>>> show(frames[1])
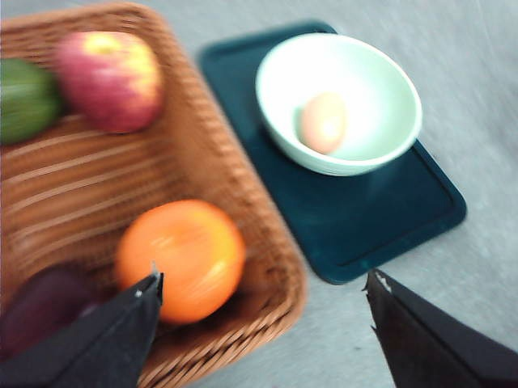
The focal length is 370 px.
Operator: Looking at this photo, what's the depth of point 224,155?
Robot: 26.1 centimetres
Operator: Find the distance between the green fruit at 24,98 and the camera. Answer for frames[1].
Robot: 26.6 centimetres
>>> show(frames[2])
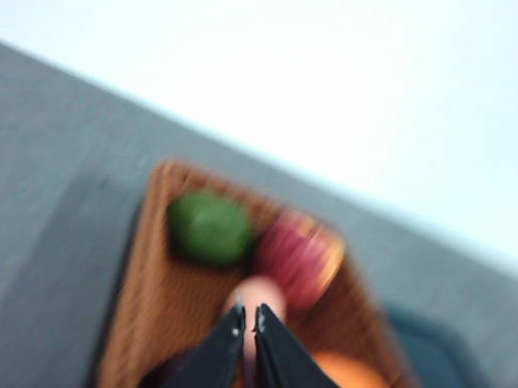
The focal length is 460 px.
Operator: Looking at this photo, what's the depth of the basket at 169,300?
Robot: 33.6 centimetres
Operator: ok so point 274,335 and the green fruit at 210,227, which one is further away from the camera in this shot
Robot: the green fruit at 210,227
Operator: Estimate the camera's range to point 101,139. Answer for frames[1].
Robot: 31.1 centimetres
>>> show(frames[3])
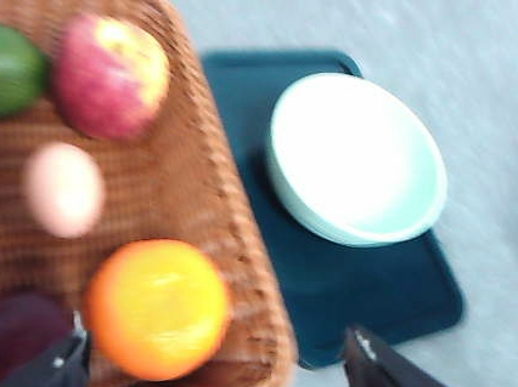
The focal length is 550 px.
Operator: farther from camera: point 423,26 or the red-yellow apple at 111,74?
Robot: point 423,26
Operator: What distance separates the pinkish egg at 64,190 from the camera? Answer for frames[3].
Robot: 31.5 centimetres
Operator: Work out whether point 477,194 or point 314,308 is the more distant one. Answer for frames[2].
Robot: point 477,194
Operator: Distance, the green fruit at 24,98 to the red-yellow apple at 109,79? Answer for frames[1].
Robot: 6.6 centimetres
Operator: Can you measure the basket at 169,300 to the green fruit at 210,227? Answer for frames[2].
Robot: 6.5 centimetres
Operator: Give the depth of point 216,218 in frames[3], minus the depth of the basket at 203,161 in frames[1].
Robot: 6.0 centimetres
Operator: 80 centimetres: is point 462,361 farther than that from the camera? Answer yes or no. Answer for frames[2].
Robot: no
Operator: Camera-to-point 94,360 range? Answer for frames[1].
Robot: 8.3 centimetres
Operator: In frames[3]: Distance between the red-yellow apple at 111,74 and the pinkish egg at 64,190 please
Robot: 7.5 centimetres
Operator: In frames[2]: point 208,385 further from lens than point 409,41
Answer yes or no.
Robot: no
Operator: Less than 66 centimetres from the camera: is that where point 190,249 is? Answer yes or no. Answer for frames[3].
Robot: yes
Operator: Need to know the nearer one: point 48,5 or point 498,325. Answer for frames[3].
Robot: point 48,5
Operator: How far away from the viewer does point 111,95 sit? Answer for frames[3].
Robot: 33.2 centimetres
